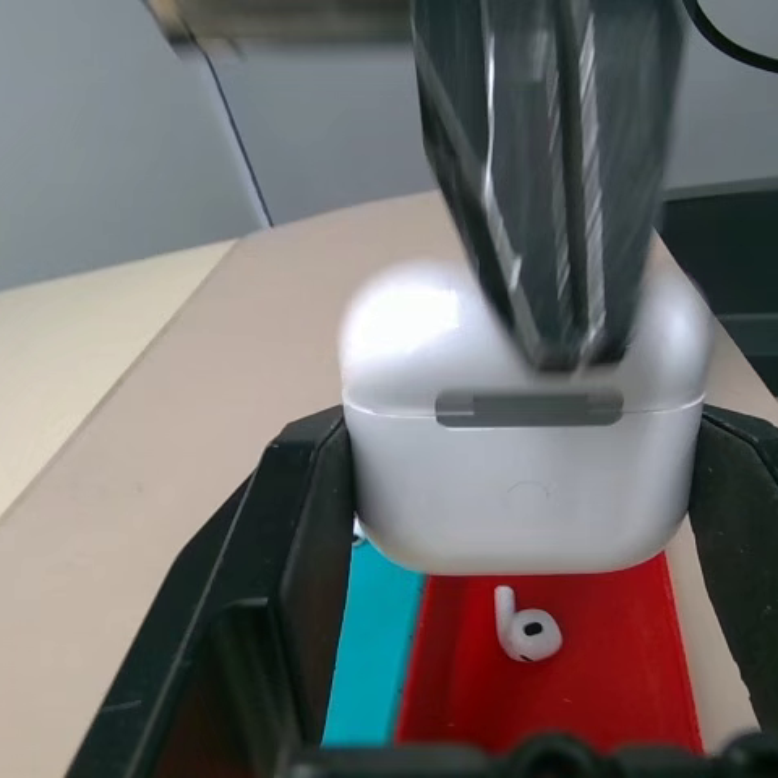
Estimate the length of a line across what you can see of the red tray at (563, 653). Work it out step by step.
Actual size ≈ 7.9 cm
Edges: (414, 653), (681, 653)
Apparent size = 681 - 414 = 267 px
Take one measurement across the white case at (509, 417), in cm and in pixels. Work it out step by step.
Actual size ≈ 4.8 cm
Edges: (346, 417), (699, 417)
Apparent size = 699 - 346 = 353 px
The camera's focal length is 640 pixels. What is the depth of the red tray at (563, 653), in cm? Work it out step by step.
Distance from the camera = focal length · actual size / apparent size = 640 · 7.9 / 267 = 18.9 cm
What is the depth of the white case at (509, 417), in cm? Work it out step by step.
Distance from the camera = focal length · actual size / apparent size = 640 · 4.8 / 353 = 8.7 cm
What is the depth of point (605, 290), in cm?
6.2
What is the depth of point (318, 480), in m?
0.077
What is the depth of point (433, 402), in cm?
8.4
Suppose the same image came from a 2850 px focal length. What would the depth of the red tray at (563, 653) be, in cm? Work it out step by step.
Distance from the camera = focal length · actual size / apparent size = 2850 · 7.9 / 267 = 84.3 cm
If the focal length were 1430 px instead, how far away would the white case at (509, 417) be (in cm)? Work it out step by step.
Distance from the camera = focal length · actual size / apparent size = 1430 · 4.8 / 353 = 19.4 cm
